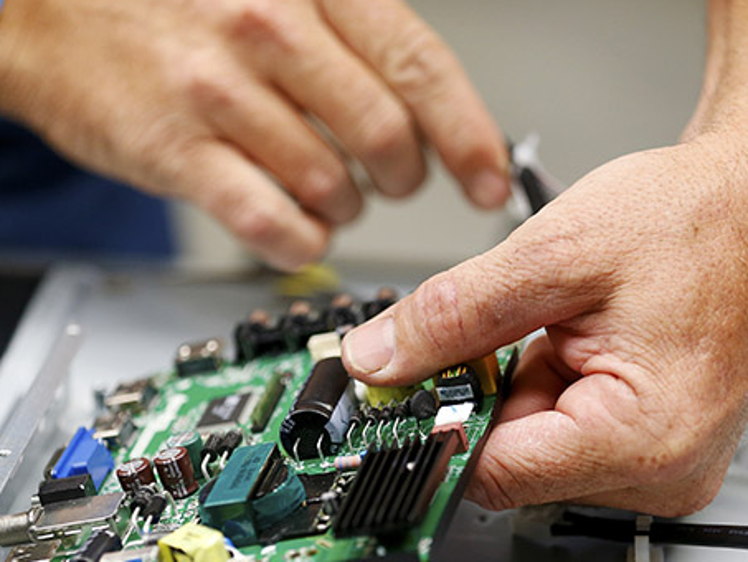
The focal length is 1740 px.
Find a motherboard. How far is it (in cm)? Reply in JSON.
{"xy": [248, 473], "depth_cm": 45.0}
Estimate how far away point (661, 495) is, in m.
0.46
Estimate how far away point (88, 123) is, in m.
0.65
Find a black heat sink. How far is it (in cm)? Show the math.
Location: (395, 488)
Endpoints: (336, 536), (449, 437)
Size in pixels = √((449 − 336)² + (536 − 437)²) = 150 px
Actual size ≈ 3.7 cm
Distance = focal length × actual size / size in pixels = 1740 × 3.7 / 150 = 42.9 cm
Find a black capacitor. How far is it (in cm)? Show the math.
Location: (317, 412)
Endpoints: (299, 458), (339, 357)
Size in pixels = √((339 − 299)² + (458 − 357)²) = 109 px
Actual size ≈ 3.0 cm
Distance = focal length × actual size / size in pixels = 1740 × 3.0 / 109 = 47.9 cm
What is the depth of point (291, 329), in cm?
56.3
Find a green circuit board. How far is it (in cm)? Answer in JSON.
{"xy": [278, 542], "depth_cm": 43.8}
